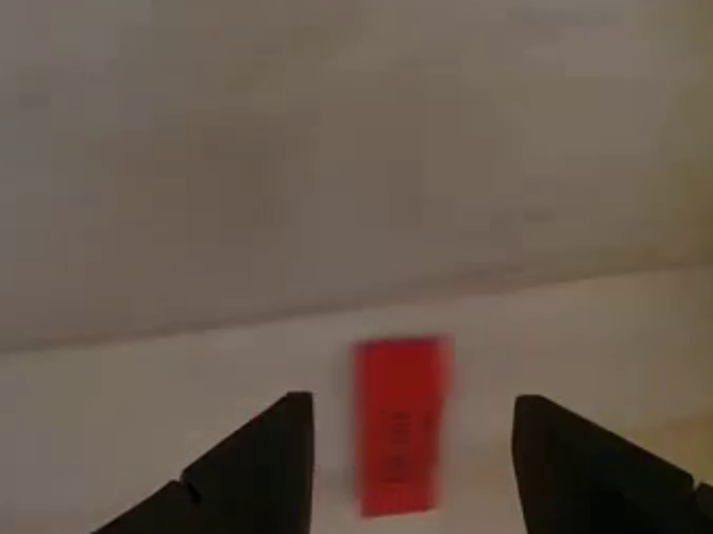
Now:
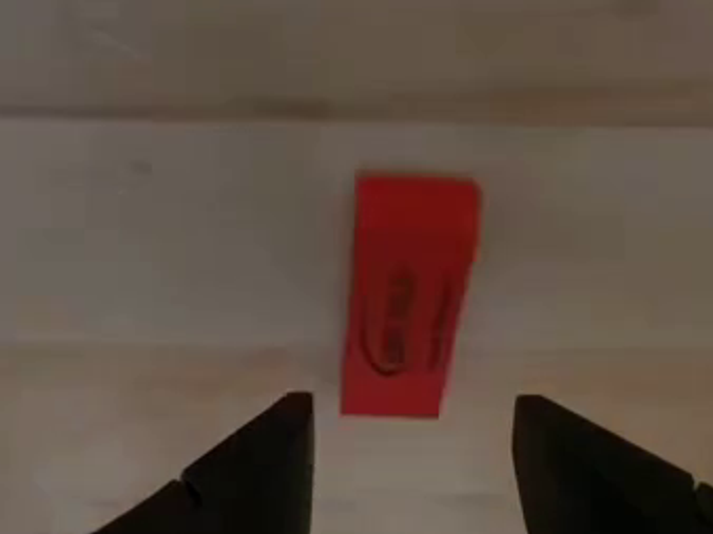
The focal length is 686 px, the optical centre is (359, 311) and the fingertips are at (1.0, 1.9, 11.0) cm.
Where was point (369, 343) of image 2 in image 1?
[376, 461]
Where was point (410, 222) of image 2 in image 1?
[396, 373]
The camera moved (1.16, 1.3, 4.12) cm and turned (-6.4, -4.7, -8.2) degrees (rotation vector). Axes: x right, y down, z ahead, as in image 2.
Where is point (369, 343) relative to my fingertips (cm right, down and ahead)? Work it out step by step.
In image 1: (376, 461)
Lens distortion: small
Corrected for the turn = (376, 461) rotated by (6.4, 4.7, 8.2) degrees = (416, 388)
Disparity in x = 416 - 369 = 47 px
Pixels from centre = 416 - 359 = 57 px
Depth = (focal length × move right - pixels from centre × move ahead) / disparity = (686 × 1.16 - 57 × 4.12) / 47 = (795.76 - 234.84) / 47 = 560.92 / 47 = 11.9 cm
Right of the camera = (x - centre x) × depth / focal length = (369 - 359) × 11.9 / 686 = 0.2 cm
Down from the camera = (y - centre y) × depth / focal length = (343 - 311) × 11.9 / 686 = 0.6 cm
Offset = (right, down, depth) - fingertips = (0.2, 0.6, 11.9) - (1.0, 1.9, 11.0) = (-0.8, -1.3, 0.9) cm
Would closing now pinch that exact spot? maybe
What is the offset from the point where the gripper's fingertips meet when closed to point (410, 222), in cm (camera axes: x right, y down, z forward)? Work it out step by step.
In image 1: (396, 373)
Lens distortion: small
Corrected for the turn = (396, 373) rotated by (6.4, 4.7, 8.2) degrees = (449, 305)
Disparity in y = 305 - 222 = 83 px
Pixels from centre = 305 - 311 = -6 px
Depth = (focal length × move down - pixels from centre × move ahead) / disparity = (686 × 1.3 - (-6) × 4.12) / 83 = (891.8 - (-24.72)) / 83 = 916.52 / 83 = 11.0 cm
Right of the camera = (x - centre x) × depth / focal length = (410 - 359) × 11.0 / 686 = 0.8 cm
Down from the camera = (y - centre y) × depth / focal length = (222 - 311) × 11.0 / 686 = -1.4 cm
Offset = (right, down, depth) - fingertips = (0.8, -1.4, 11.0) - (1.0, 1.9, 11.0) = (-0.2, -3.3, 0.0) cm
Would closing now pinch that exact spot? no
